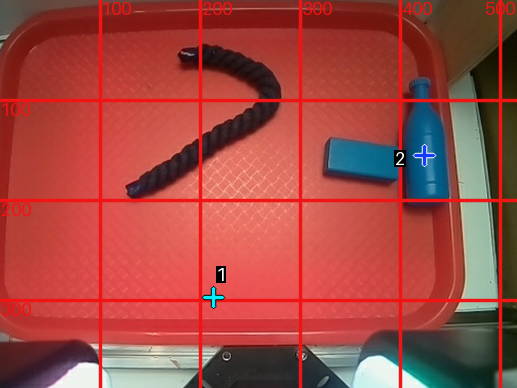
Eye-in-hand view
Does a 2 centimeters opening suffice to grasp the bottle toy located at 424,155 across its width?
no
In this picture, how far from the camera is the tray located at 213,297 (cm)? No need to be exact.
Looks like 29 centimeters.
